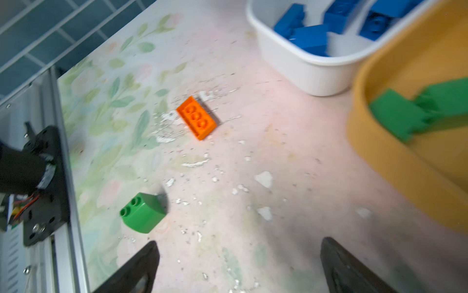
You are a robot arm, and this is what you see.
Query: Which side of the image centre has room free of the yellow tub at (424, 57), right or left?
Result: left
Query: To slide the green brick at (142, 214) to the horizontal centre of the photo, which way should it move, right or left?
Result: right
